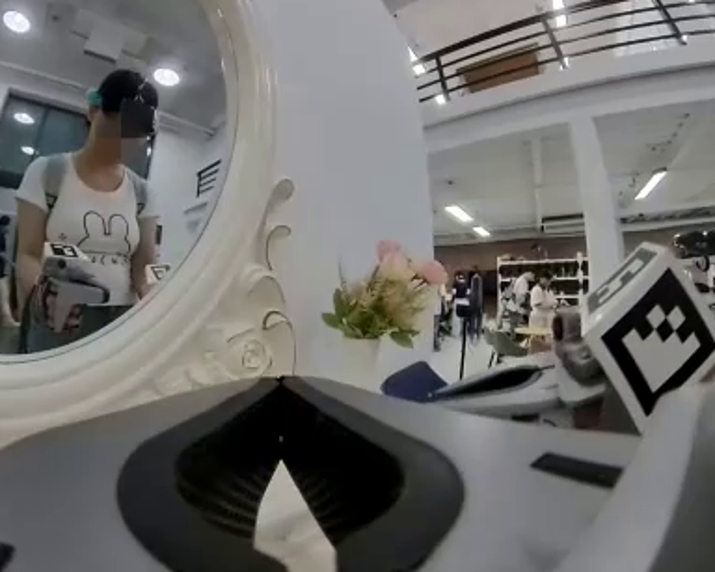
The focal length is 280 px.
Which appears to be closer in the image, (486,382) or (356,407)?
(356,407)

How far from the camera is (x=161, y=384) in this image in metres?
0.230

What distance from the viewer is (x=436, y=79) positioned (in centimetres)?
283.8

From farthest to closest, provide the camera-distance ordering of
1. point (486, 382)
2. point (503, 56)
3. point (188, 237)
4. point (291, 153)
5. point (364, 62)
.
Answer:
point (503, 56) > point (364, 62) > point (291, 153) > point (188, 237) > point (486, 382)

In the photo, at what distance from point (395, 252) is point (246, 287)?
19.8 cm

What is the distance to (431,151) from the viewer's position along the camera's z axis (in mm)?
2975

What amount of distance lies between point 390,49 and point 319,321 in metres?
0.955

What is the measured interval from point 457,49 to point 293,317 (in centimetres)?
388.5

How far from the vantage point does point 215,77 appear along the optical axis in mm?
280

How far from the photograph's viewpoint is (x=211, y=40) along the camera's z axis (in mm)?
263

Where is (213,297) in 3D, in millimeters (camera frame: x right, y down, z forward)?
(-145, 16, 264)

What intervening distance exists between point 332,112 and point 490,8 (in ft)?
15.974

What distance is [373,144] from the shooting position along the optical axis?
60.9 centimetres

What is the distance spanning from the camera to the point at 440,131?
2.862 m

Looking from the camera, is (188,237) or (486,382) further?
(188,237)

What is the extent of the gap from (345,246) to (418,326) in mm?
185

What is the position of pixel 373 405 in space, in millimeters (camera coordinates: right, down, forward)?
(6, 38, 90)

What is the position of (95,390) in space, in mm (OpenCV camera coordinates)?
(-207, 100, 168)

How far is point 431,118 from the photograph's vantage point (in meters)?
2.823

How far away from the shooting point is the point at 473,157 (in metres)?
3.177

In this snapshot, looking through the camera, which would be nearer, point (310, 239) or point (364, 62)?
point (310, 239)

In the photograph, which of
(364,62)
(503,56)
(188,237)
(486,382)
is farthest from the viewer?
(503,56)

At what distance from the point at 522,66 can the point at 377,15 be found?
2.811 m
